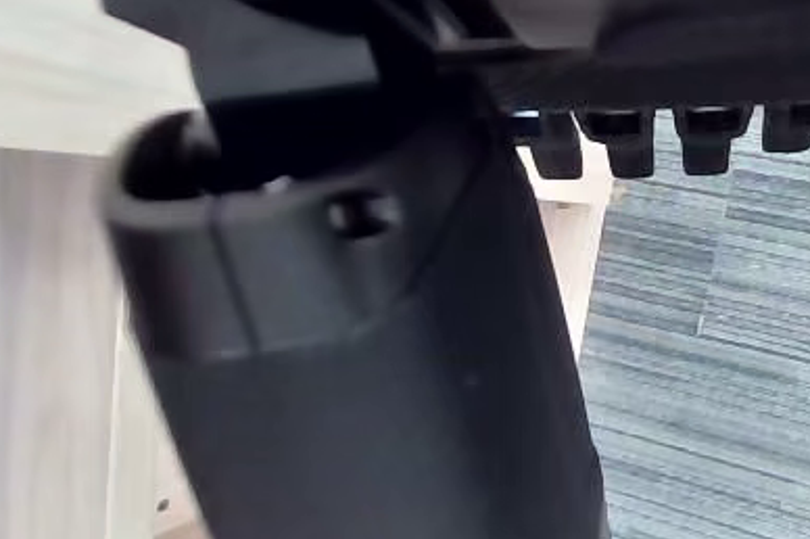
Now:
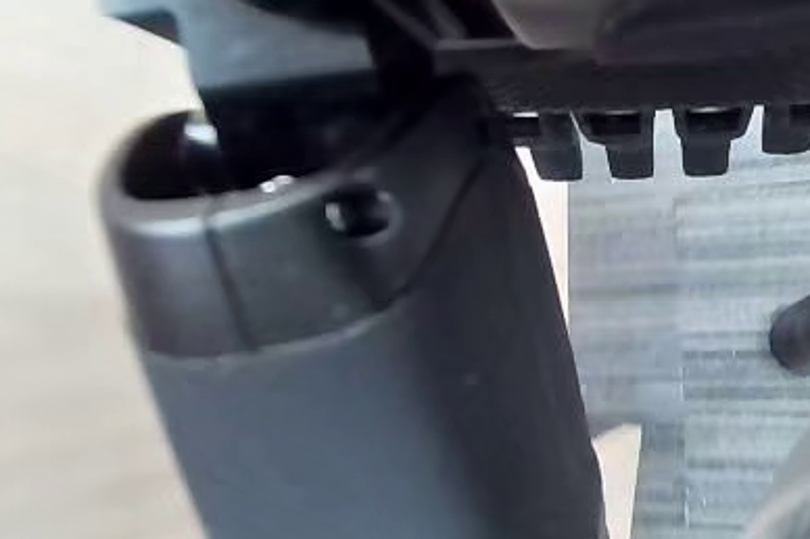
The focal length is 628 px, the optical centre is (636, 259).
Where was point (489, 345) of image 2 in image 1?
on the gripper
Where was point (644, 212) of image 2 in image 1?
hidden
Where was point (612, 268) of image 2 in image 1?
hidden
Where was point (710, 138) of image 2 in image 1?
on the gripper
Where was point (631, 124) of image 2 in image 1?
on the gripper
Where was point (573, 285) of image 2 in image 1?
hidden
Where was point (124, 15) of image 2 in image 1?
on the gripper
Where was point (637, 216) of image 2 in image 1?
hidden
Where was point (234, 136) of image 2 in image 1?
on the gripper
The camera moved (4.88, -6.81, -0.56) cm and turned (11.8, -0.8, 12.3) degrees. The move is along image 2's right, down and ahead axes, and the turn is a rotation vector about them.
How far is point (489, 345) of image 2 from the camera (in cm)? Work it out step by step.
Same point in image 1: it moves with the camera, so can't triangulate
Depth: about 6.3 cm
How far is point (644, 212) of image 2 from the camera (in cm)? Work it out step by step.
Same point in image 1: hidden, so can't triangulate
Depth: about 62.5 cm
